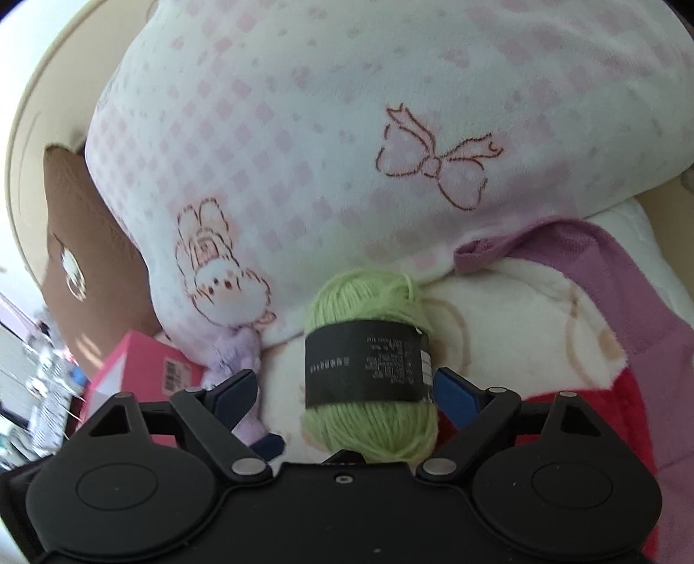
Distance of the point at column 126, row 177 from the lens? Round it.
26 cm
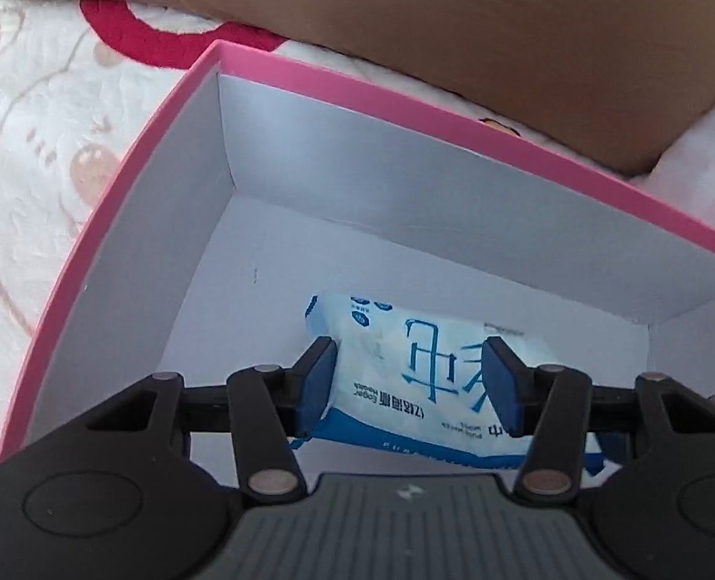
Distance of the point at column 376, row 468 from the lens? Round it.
20 cm
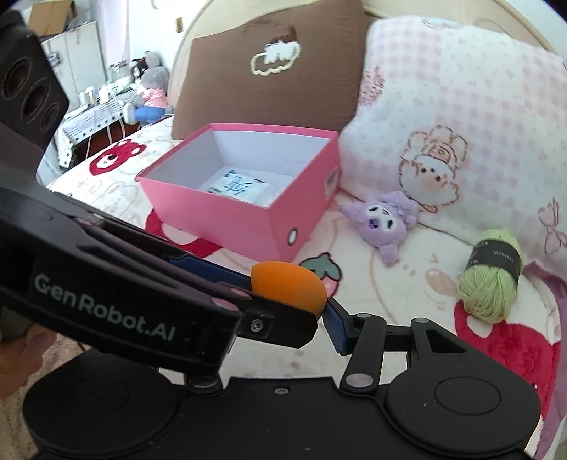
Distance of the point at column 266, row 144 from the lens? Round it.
44 cm
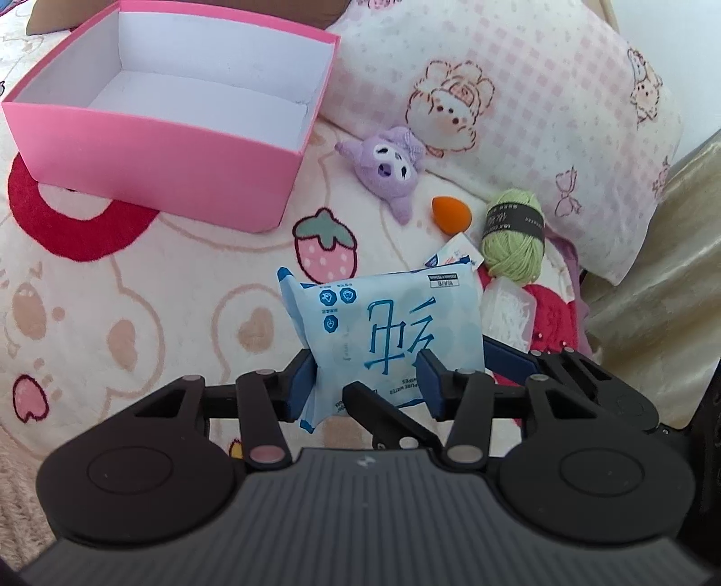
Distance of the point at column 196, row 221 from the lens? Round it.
26 cm
